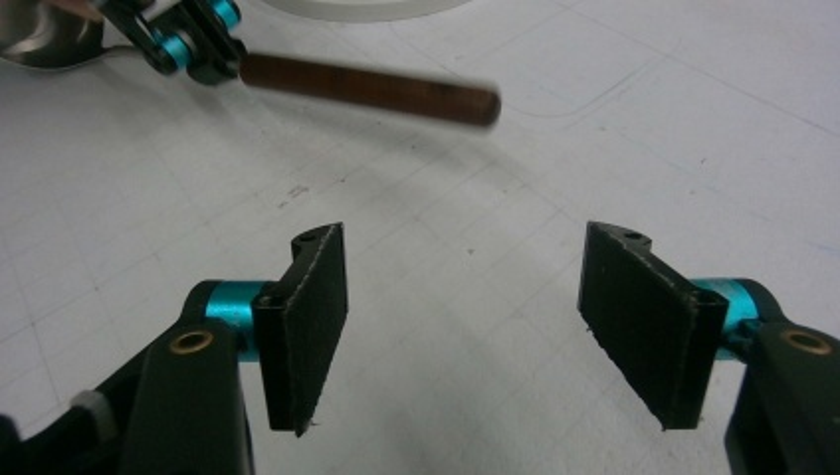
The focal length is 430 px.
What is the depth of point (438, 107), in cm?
17.4
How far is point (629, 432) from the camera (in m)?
0.134
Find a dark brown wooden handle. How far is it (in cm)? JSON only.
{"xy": [456, 103], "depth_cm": 17.0}
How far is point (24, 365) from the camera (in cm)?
15.6
